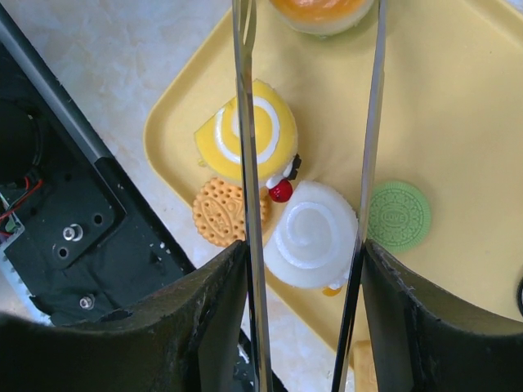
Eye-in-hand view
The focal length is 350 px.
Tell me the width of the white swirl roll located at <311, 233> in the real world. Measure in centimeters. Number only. 4.6
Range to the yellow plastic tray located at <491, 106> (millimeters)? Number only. 211
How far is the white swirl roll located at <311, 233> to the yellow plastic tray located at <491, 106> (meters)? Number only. 0.132
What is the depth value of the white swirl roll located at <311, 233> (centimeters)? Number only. 19.9
